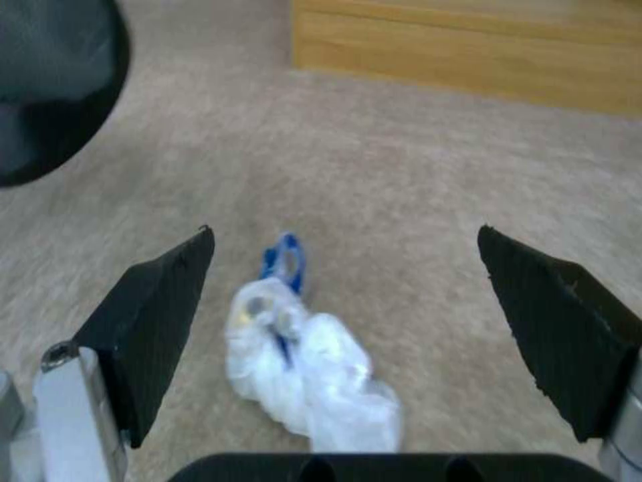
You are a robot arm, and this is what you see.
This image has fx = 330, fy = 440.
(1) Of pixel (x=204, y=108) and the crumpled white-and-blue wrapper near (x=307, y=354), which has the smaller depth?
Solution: Pretty sure it's the crumpled white-and-blue wrapper near (x=307, y=354).
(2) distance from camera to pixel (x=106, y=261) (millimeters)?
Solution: 293 millimeters.
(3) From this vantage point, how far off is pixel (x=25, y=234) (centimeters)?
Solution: Its depth is about 31.1 centimeters.
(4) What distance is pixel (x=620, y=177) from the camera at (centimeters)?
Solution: Around 37.6 centimeters.
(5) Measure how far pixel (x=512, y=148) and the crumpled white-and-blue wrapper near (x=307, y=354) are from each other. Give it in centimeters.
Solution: That's roughly 35.3 centimeters.
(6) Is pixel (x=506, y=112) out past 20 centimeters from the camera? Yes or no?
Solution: Yes.
